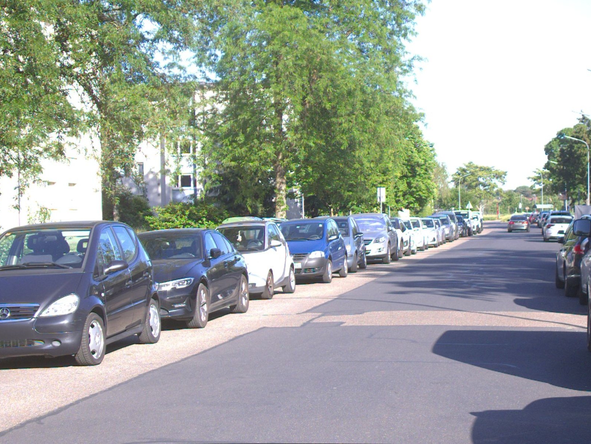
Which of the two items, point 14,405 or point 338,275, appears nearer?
point 14,405

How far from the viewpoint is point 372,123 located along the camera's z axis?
66443mm

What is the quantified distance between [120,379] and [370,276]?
19664 mm

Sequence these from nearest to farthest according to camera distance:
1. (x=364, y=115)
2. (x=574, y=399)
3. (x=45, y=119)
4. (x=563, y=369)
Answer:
1. (x=574, y=399)
2. (x=563, y=369)
3. (x=45, y=119)
4. (x=364, y=115)

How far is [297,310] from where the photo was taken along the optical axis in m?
21.1

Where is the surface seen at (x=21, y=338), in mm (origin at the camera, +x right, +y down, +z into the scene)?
(-2860, 1209, 13185)

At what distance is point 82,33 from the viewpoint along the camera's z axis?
103 ft

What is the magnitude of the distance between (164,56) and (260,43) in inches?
1285

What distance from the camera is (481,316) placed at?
18690mm

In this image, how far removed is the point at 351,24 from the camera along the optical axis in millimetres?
71724

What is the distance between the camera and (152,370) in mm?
12994

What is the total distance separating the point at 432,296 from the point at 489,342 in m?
8.11

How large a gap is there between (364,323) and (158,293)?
3505 mm

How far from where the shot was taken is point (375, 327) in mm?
17348

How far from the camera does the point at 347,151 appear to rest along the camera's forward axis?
70.7m

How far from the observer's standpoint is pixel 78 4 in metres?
27.5

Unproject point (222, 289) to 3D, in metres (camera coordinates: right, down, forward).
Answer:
(-1.08, 1.00, 18.73)

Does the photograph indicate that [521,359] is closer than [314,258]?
Yes

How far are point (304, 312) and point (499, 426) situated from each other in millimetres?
11471

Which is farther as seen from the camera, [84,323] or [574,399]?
[84,323]

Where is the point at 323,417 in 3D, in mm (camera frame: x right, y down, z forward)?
(206, 1456, 9516)

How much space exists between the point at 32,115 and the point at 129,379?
1446 centimetres

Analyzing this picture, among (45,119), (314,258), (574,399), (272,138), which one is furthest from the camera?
(272,138)
